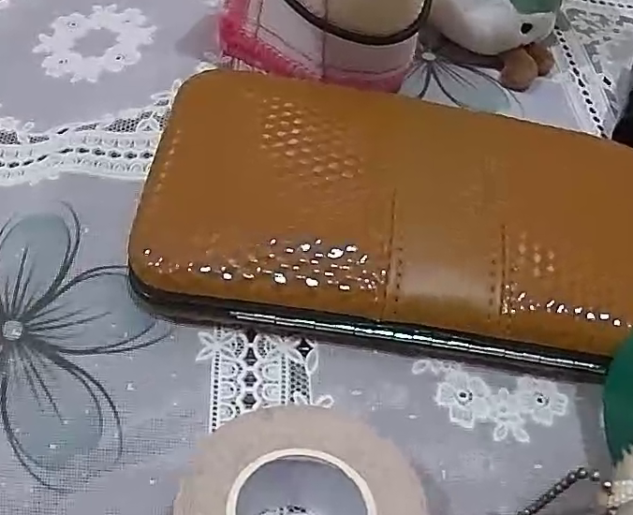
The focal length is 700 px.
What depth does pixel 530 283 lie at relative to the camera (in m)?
0.170

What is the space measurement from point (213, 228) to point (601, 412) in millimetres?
109

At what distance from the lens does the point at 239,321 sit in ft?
0.550

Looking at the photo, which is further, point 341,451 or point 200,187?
point 200,187

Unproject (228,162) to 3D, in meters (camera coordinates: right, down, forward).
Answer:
(-0.023, -0.025, 0.180)

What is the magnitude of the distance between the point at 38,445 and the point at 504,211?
5.15 inches

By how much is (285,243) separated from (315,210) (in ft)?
0.042

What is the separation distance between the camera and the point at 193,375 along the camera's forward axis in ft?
0.532

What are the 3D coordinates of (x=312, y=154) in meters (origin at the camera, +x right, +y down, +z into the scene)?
(-0.001, -0.027, 0.185)

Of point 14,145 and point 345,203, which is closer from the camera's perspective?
point 345,203

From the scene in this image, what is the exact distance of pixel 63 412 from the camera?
152 millimetres

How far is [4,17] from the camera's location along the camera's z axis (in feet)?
0.803

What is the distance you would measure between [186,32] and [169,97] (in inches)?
1.52

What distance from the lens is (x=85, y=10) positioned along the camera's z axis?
25.3cm

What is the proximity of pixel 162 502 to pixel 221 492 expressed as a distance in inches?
0.92

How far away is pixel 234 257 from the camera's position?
16.4 centimetres

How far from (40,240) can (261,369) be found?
0.236ft

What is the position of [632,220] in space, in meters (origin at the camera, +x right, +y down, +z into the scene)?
(0.090, -0.013, 0.187)

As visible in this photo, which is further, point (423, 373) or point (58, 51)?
point (58, 51)

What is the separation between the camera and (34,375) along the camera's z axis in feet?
0.512

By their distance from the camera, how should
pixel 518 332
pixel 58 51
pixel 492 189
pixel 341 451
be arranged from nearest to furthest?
pixel 341 451 → pixel 518 332 → pixel 492 189 → pixel 58 51

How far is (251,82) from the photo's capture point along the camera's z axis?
19.9 cm

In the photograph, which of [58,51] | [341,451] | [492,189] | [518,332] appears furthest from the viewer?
[58,51]
